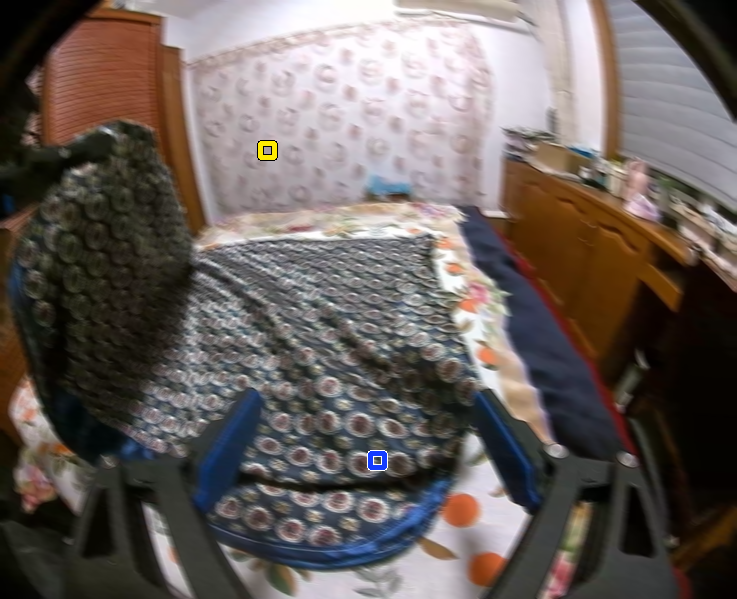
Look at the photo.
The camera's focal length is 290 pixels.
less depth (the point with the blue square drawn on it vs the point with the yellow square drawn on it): The point with the blue square drawn on it.
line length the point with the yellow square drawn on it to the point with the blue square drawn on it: 225 cm.
